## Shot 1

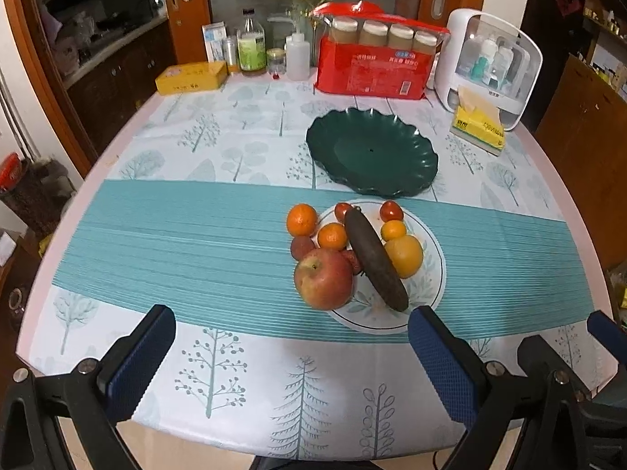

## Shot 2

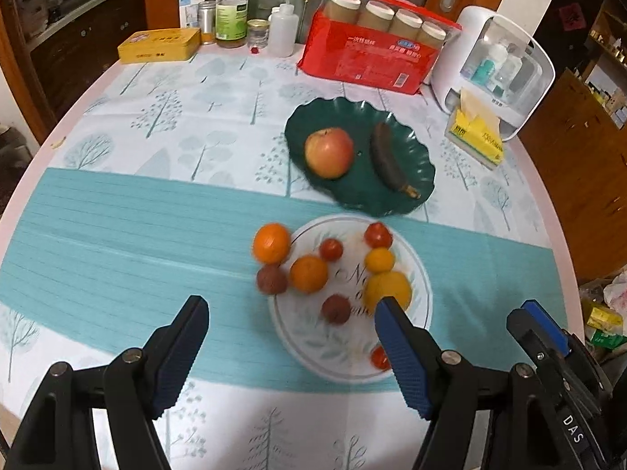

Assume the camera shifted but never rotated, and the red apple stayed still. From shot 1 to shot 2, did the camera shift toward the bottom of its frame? yes
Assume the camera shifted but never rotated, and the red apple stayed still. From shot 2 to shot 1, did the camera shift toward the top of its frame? yes
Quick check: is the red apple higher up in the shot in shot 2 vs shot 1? yes
